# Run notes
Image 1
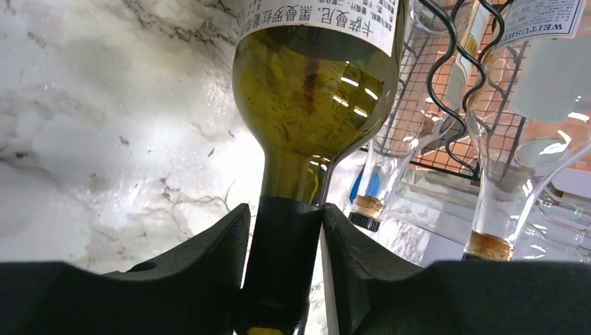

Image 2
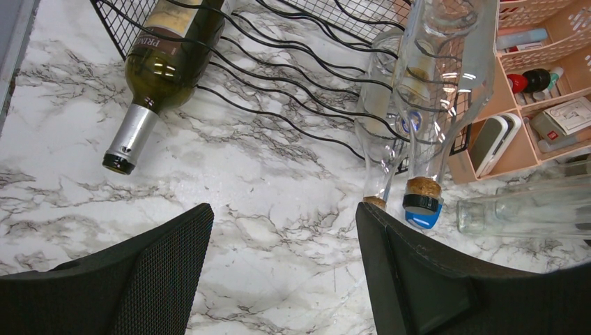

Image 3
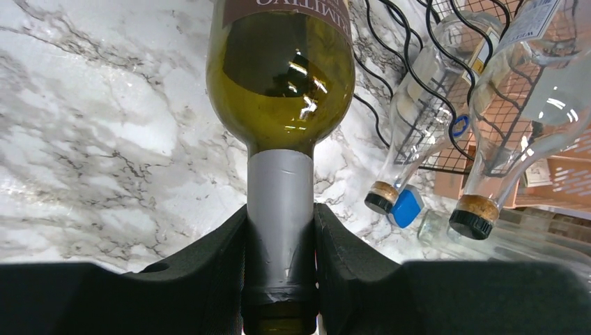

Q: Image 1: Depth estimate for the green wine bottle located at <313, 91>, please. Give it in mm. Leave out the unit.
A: 114
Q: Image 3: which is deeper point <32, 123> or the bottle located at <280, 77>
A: point <32, 123>
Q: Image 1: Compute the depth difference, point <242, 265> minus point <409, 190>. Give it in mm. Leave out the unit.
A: -393
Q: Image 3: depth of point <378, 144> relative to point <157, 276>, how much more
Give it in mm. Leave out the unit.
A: 331
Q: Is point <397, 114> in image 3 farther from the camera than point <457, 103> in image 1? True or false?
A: True.
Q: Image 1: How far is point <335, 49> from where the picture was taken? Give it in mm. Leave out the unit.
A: 112
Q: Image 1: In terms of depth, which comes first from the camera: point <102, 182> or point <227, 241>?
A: point <227, 241>
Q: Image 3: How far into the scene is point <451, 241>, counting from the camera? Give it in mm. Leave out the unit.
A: 521
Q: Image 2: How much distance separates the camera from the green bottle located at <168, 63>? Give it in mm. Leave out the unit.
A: 303
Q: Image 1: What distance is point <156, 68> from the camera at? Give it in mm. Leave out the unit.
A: 158
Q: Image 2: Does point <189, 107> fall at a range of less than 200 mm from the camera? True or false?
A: False.
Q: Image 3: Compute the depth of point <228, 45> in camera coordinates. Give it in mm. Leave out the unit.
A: 119
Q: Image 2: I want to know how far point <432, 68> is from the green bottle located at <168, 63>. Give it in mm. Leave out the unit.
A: 256
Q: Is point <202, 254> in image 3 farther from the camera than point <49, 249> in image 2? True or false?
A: False.
